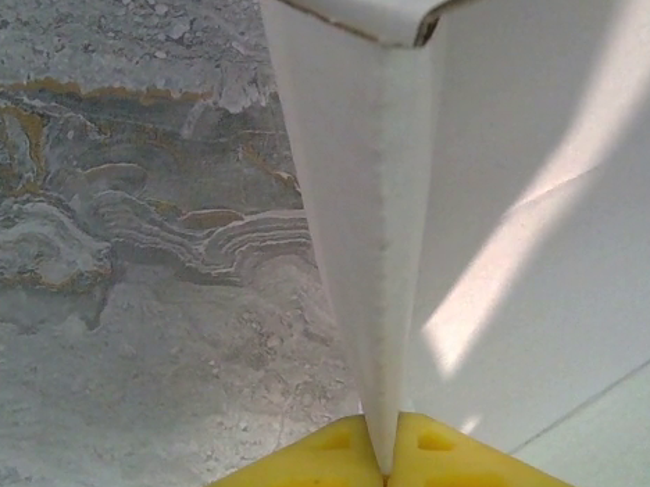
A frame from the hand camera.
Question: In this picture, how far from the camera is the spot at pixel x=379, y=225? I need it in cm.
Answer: I'd estimate 8.0 cm.

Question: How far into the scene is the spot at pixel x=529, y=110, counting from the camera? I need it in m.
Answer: About 0.148 m.

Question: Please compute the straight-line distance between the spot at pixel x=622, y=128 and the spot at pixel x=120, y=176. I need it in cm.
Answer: Estimated: 14.8 cm.

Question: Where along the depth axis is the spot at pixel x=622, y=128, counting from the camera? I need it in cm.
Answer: It's about 15.8 cm away.

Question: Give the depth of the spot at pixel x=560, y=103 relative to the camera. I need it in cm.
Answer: It's 15.0 cm away.

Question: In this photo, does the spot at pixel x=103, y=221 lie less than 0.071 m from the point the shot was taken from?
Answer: no

